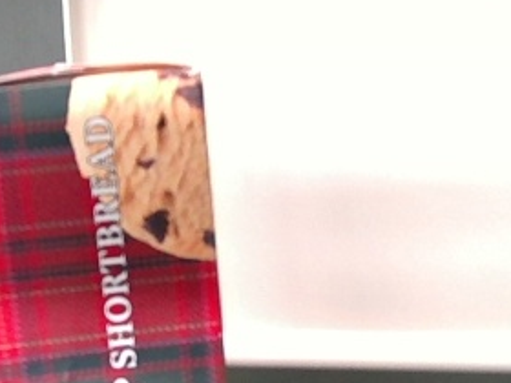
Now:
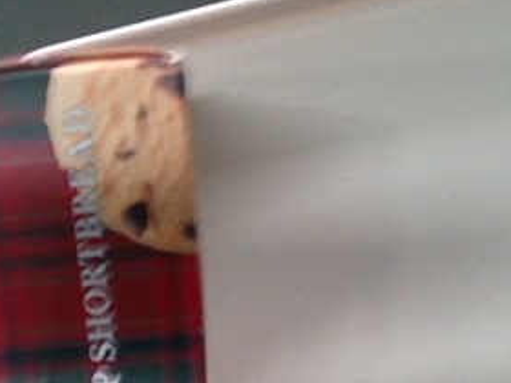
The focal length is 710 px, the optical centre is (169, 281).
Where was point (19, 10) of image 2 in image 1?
out of view
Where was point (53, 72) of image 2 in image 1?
moved
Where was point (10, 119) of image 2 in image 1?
moved
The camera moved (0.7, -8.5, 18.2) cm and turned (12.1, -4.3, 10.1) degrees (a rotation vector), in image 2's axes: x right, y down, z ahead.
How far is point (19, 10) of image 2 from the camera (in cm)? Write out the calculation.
In image 1: out of view, so can't triangulate
Depth ≈ 19.9 cm
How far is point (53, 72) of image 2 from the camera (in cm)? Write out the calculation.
In image 1: it moved, so can't triangulate
Depth ≈ 11.0 cm
